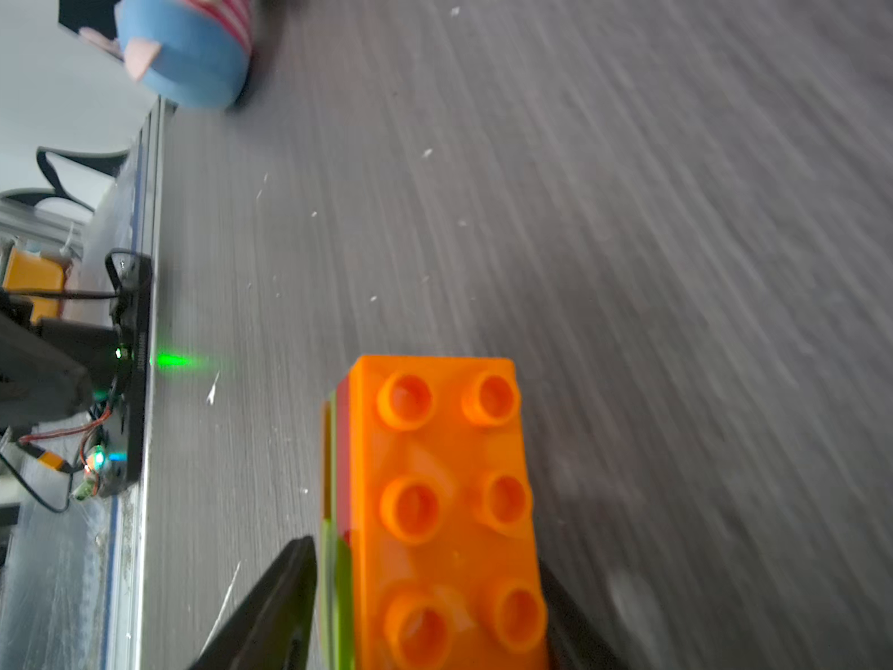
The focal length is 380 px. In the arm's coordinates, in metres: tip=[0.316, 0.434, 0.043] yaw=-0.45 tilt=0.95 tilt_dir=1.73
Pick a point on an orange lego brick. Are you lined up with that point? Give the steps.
Orange lego brick: at (451, 609)
Spot straight below the gripper: (470, 540)
Offset right in the image ≈ 0.027 m, ignoring height (the point only appears left of the landing spot because of the viewpoint)
Offset up in the image ≈ 0.002 m
Image right, in the arm's axes = (cos(yaw), sin(yaw)) = (cos(-0.45), sin(-0.45)) = (0.900, -0.435)
Image up, in the arm's axes = (-sin(yaw), cos(yaw)) = (0.435, 0.900)
Move = offset right × image right + offset up × image up = 0.027 × (0.900, -0.435) + 0.002 × (0.435, 0.900) = (0.025, -0.010) m
Goal = tip + move = (0.316, 0.434) + (0.025, -0.010) = (0.341, 0.424) m
Length of the move = √(0.025² + (-0.010)²) = 0.027 m
Lined up (within 0.02 m)? 0.027 ≥ 0.02, so no
